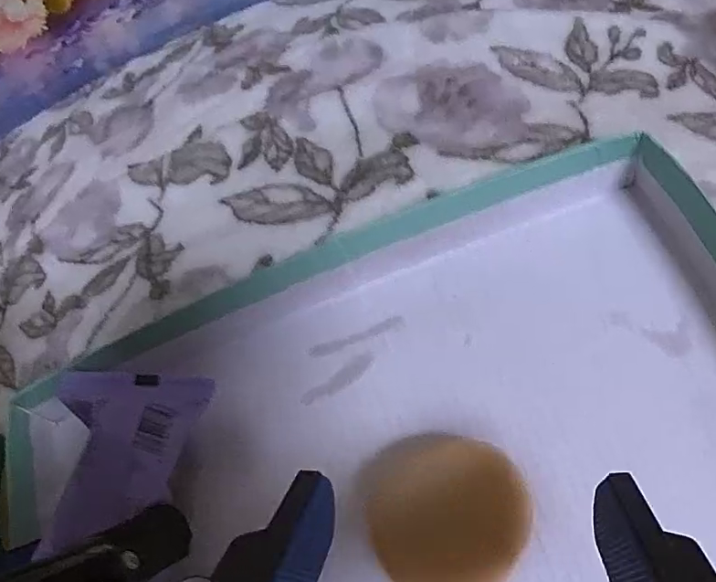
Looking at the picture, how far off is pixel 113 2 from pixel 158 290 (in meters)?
0.249

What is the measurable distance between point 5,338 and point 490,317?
27.6 cm

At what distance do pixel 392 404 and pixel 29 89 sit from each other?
1.342ft

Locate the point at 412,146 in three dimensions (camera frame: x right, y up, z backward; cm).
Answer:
(2.4, 6.7, -25.5)

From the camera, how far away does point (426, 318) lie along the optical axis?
208mm

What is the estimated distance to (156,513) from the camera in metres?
0.165

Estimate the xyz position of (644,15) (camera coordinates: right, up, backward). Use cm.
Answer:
(15.3, 16.1, -26.0)

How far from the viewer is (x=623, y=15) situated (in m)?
0.252

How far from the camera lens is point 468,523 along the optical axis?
15.3cm

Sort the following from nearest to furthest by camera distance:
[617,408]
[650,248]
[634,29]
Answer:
[617,408] < [650,248] < [634,29]

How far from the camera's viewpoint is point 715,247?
0.166 m

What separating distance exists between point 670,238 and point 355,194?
13.6 cm

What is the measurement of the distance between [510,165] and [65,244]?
245 millimetres

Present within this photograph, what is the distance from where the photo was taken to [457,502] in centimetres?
15.7

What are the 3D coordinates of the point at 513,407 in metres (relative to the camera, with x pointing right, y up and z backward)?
(0.052, -0.040, -0.182)

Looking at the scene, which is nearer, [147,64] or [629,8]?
[629,8]

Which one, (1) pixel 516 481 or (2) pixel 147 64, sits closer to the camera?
(1) pixel 516 481

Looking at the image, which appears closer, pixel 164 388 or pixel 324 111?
pixel 164 388

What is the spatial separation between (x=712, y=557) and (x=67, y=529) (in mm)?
217

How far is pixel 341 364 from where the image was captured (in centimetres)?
21.0

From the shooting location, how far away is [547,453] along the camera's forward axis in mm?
171

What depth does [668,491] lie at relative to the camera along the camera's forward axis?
152 millimetres

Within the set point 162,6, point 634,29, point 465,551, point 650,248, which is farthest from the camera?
point 162,6
